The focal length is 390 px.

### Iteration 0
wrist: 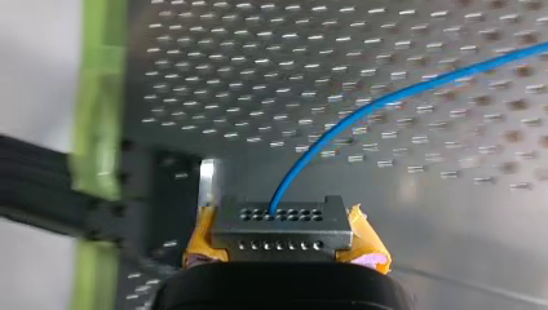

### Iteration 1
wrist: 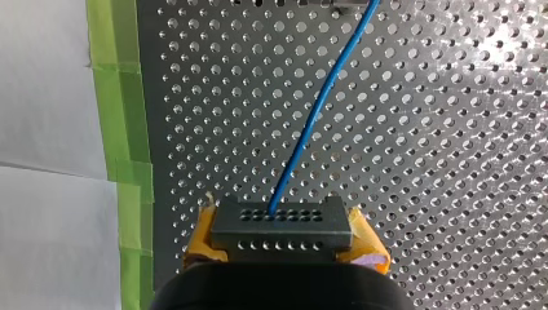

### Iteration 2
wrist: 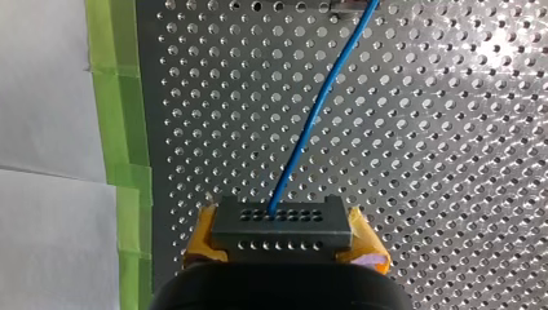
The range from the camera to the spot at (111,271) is 46.7 centimeters.
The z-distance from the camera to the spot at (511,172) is 37.1 centimeters.
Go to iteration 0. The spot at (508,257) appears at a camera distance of 24.5 centimeters.
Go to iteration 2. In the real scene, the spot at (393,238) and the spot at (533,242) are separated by 13.6 centimeters, point to point.
